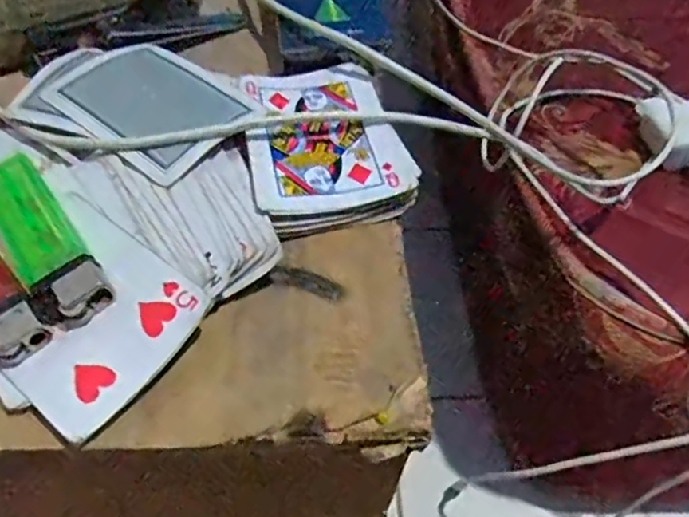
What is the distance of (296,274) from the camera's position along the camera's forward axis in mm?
238

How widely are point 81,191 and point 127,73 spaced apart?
72 mm

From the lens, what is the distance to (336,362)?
216 millimetres

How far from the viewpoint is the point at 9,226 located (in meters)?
0.230

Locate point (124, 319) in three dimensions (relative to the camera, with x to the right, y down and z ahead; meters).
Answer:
(-0.075, 0.021, 0.214)

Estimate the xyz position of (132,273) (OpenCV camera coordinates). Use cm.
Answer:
(-7.5, 0.5, 22.2)

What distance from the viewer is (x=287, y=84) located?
0.296 meters

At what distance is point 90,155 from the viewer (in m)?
0.257

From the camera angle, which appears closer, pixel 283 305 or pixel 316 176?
pixel 283 305

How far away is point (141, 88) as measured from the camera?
0.918 feet

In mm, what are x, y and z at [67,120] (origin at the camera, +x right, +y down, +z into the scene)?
(-119, -59, 268)

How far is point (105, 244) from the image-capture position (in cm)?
23.1

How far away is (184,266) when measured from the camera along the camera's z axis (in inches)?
8.82

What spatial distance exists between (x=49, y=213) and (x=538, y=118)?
40.4 cm

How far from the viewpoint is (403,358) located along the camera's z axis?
21.6cm

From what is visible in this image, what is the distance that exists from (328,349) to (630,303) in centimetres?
24.3

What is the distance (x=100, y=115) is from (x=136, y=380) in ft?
0.418

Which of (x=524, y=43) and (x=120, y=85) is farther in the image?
(x=524, y=43)

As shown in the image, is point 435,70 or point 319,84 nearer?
point 319,84

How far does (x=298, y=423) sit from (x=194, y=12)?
22.5 centimetres

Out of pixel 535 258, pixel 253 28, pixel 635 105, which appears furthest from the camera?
pixel 635 105

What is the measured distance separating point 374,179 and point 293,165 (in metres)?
0.034

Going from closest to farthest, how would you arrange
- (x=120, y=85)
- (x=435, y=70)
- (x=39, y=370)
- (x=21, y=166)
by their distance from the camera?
(x=39, y=370), (x=21, y=166), (x=120, y=85), (x=435, y=70)
